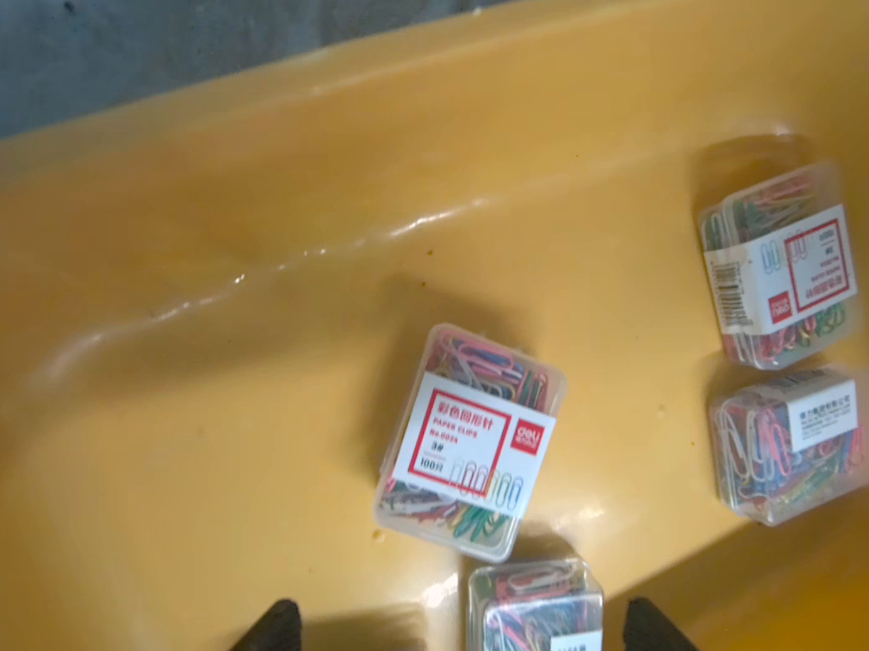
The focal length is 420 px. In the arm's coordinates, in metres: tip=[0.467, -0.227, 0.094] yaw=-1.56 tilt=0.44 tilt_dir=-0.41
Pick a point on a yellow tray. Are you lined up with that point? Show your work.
Yellow tray: pixel (162, 285)
Going straight down, the gripper lands at: (433, 521)
Gap right in the image ≈ -0.088 m
Gap up in the image ≈ 0.076 m
Image right, in the arm's axes = (cos(yaw), sin(yaw)) = (cos(-1.56), sin(-1.56)) = (0.011, -1.000)
Image up, in the arm's axes = (-sin(yaw), cos(yaw)) = (1.000, 0.011)
Move = gap right × image right + gap up × image up = -0.088 × (0.011, -1.000) + 0.076 × (1.000, 0.011) = (0.075, 0.089) m
Goal = tip + move = (0.467, -0.227) + (0.075, 0.089) = (0.542, -0.138) m
Length of the move = √(0.075² + 0.089²) = 0.116 m
Lined up (within 0.02 m)? 0.116 ≥ 0.02, so no
